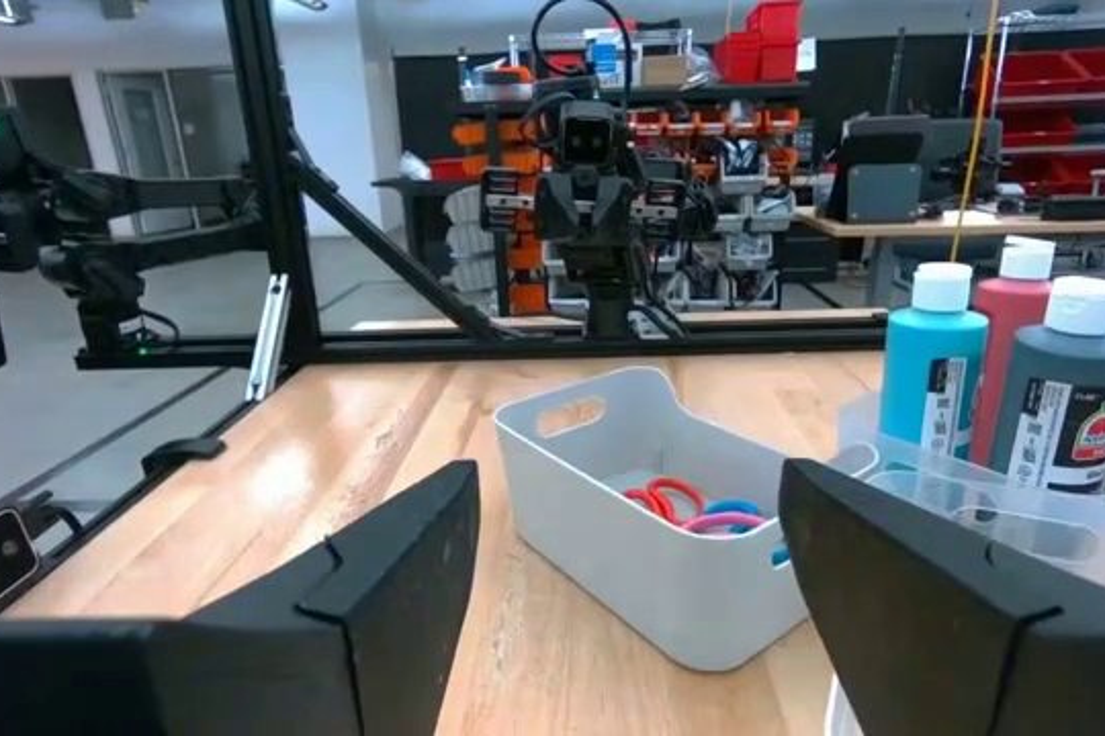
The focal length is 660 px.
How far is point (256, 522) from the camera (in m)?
0.453
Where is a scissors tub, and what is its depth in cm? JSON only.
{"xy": [592, 542], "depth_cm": 34.4}
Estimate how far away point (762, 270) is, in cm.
229.8
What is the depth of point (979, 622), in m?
0.062
